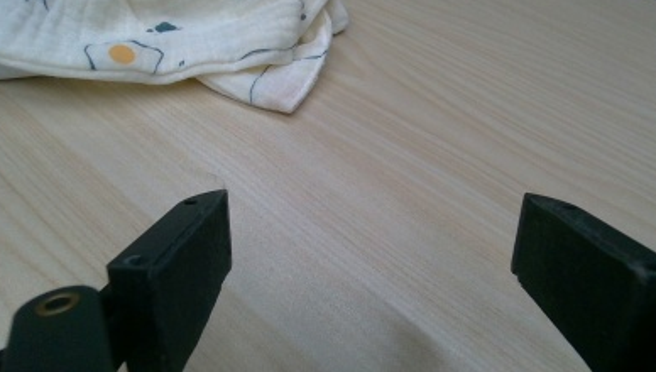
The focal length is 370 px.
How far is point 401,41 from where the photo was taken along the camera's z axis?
0.769ft

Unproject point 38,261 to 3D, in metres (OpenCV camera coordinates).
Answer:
(-0.093, 0.024, 0.119)

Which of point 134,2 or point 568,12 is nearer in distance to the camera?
point 134,2

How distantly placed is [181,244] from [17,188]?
0.106m

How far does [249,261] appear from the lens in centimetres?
12.9

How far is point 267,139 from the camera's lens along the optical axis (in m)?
0.165

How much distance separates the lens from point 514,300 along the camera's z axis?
0.135 metres

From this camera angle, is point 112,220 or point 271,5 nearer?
point 112,220

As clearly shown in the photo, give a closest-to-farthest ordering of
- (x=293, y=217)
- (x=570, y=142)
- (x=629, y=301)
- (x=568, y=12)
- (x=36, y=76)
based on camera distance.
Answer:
(x=629, y=301) → (x=293, y=217) → (x=36, y=76) → (x=570, y=142) → (x=568, y=12)

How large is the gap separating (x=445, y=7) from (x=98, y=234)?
270 millimetres

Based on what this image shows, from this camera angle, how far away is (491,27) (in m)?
0.267

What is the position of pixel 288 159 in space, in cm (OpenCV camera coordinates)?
(-1.7, -1.1, 16.0)

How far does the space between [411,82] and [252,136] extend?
0.100 meters

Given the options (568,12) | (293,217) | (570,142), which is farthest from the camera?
(568,12)

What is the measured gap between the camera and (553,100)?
223 millimetres

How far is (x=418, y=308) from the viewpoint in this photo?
128mm

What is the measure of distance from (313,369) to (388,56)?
17.8 cm

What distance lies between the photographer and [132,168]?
14.5 centimetres

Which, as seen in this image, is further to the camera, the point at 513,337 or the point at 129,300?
the point at 513,337

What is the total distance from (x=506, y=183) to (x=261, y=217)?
0.115m

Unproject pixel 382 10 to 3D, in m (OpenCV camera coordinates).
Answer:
(0.039, -0.123, 0.255)

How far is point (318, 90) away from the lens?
0.628 feet
